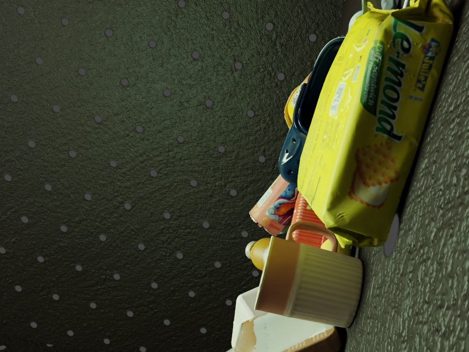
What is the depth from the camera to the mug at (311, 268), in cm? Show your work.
Edges: (254, 264), (362, 265)
Real size across the line of sight ~ 12.4 cm
Size in the image = sqrt((362 - 254)**2 + (265 - 264)**2) = 108 px
Focal length ~ 450 px
Depth = focal length * real size / size in the image = 450 * 12.4 / 108 = 51.7 cm
